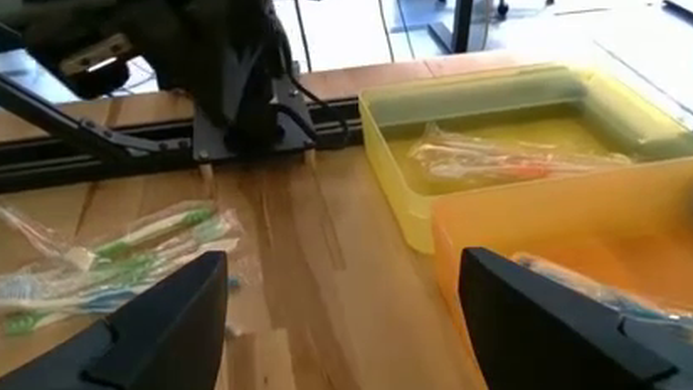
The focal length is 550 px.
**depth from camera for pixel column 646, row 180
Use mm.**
Roughly 441 millimeters.

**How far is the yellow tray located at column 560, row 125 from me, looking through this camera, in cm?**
It's about 59.4 centimeters away.

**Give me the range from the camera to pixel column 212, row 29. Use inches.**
Around 10.5 inches.

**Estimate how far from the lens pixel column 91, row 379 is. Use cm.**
Depth: 5.7 centimeters.

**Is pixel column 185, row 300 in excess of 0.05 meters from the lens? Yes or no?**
Yes.

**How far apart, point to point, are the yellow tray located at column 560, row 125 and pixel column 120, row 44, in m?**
They're about 0.464 meters apart.

